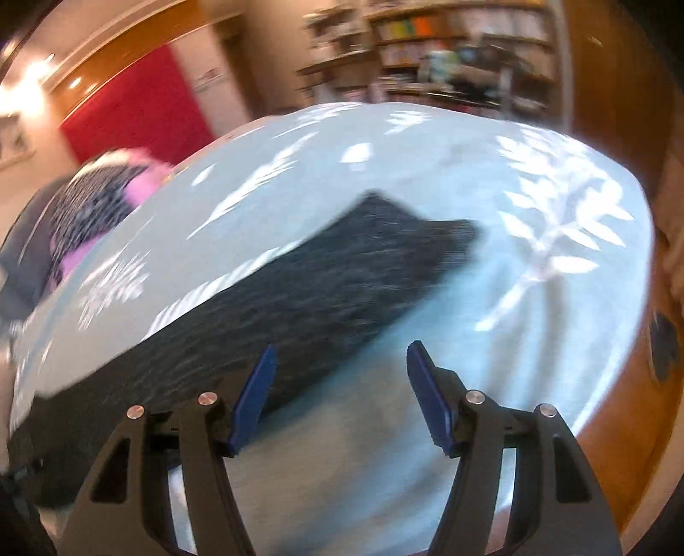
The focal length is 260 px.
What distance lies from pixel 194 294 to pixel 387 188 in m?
0.249

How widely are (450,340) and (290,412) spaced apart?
0.103 meters

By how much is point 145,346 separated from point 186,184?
0.515 metres

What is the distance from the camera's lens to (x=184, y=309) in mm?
258

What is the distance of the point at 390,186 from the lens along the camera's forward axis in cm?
27.8

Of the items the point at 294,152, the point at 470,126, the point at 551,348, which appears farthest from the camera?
the point at 294,152

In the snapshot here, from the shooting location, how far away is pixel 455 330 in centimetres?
14.4

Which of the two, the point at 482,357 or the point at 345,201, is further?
the point at 345,201

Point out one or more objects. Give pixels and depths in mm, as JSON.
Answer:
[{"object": "bedspread", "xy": [470, 342], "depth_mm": 136}]

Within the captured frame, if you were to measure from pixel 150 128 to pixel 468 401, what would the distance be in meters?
3.770

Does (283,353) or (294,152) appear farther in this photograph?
(294,152)

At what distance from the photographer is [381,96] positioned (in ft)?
6.791

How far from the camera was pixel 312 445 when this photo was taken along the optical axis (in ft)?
0.409

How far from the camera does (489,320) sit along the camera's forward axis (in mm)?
140

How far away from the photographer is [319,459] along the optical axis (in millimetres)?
118

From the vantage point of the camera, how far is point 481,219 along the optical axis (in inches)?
7.50

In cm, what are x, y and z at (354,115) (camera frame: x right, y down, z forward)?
(3.6, -39.1, 53.4)

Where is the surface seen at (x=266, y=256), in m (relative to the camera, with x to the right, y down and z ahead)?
(-0.074, -0.025, 0.264)
